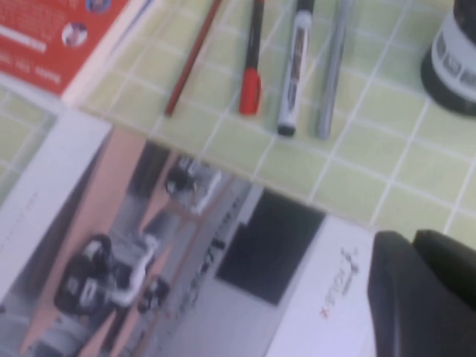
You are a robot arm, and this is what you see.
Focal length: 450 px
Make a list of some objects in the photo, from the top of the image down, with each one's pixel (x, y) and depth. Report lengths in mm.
red book: [56, 47]; 384 mm
black and white cup: [448, 68]; 309 mm
white marker: [295, 71]; 364 mm
brown pencil: [178, 88]; 381 mm
red and black pen: [251, 94]; 365 mm
silver pen: [324, 126]; 355 mm
magazine: [114, 242]; 338 mm

